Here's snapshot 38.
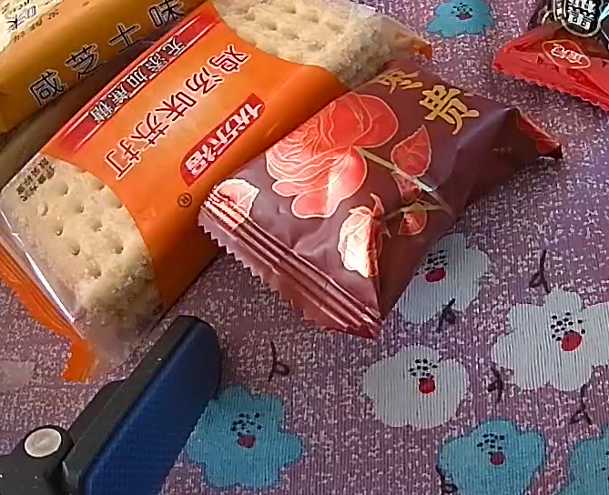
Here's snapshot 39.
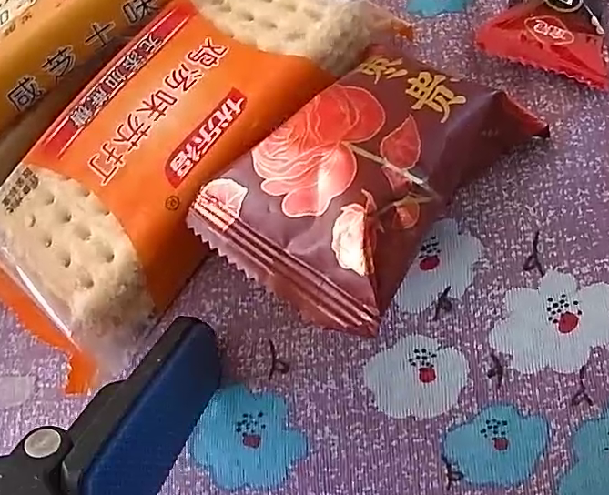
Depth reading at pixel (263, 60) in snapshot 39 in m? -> Roughly 0.132 m.
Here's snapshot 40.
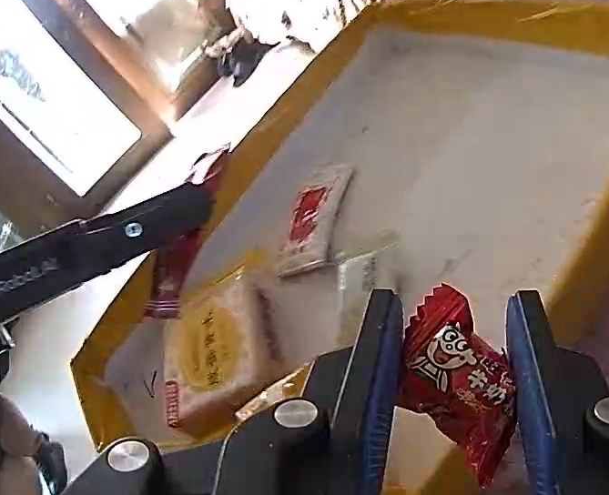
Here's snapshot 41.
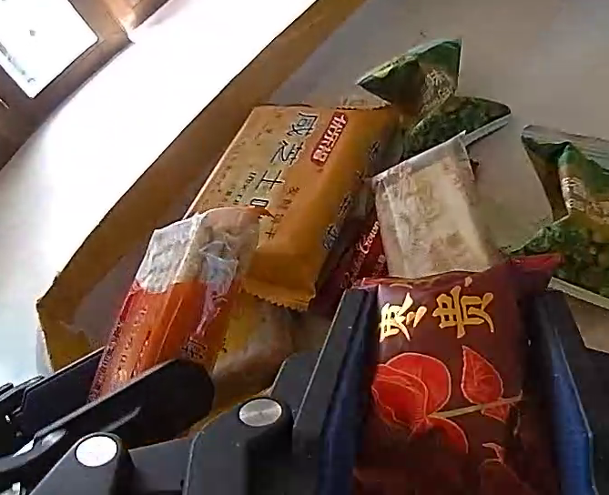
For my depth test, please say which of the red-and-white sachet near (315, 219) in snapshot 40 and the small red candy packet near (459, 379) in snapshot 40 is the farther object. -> The red-and-white sachet.
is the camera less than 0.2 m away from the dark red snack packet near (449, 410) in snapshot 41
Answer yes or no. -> Yes.
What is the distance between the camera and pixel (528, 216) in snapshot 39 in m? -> Roughly 0.118 m.
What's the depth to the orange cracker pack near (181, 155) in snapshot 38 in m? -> Roughly 0.128 m.
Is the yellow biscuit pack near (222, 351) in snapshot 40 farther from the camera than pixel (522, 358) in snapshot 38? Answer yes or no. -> Yes.
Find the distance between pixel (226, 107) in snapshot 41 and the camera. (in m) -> Roughly 0.283 m.
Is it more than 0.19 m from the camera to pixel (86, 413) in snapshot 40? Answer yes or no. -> Yes.
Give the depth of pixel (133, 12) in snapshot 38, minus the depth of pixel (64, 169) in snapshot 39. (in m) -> 0.020 m.
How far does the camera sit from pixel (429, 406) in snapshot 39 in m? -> Roughly 0.109 m.
